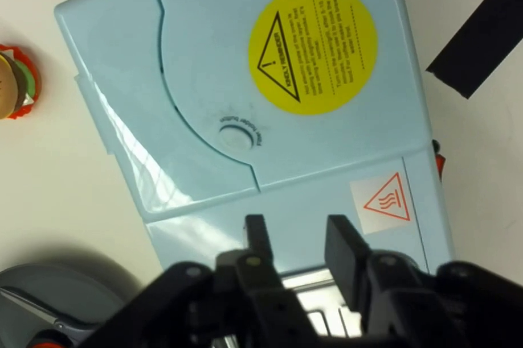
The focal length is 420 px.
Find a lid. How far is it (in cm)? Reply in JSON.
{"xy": [209, 75], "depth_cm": 22.8}
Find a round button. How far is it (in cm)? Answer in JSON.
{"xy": [237, 137], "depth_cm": 23.7}
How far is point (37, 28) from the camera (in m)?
0.447
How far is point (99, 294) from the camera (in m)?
0.545
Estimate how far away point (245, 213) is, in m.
0.257
